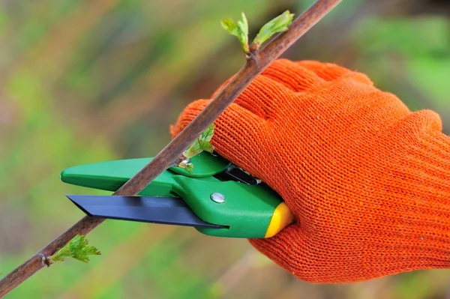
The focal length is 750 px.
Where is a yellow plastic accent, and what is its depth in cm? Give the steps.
Position in the image: (280, 219)
Edges: (268, 237), (288, 207)
Apparent size = √((288 - 268)² + (237 - 207)²) = 36 px
Real size ≈ 2.2 cm
Depth = focal length × real size / apparent size = 750 × 2.2 / 36 = 45.8 cm
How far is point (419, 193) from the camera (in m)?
0.439
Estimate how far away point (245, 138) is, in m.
0.465
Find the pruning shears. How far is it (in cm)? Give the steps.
Position in the image: (184, 197)
Edges: (63, 181), (292, 215)
Apparent size = √((292 - 63)² + (215 - 181)²) = 232 px
Real size ≈ 13.4 cm
Depth = focal length × real size / apparent size = 750 × 13.4 / 232 = 43.3 cm
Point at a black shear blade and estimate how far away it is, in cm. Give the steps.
Position in the image: (141, 210)
Edges: (67, 196), (226, 226)
Apparent size = √((226 - 67)² + (226 - 196)²) = 162 px
Real size ≈ 8.6 cm
Depth = focal length × real size / apparent size = 750 × 8.6 / 162 = 39.8 cm
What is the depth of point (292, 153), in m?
0.450
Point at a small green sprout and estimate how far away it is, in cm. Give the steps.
Position in the image: (262, 33)
Edges: (231, 34), (292, 22)
Apparent size = √((292 - 231)² + (34 - 22)²) = 62 px
Real size ≈ 2.8 cm
Depth = focal length × real size / apparent size = 750 × 2.8 / 62 = 33.9 cm
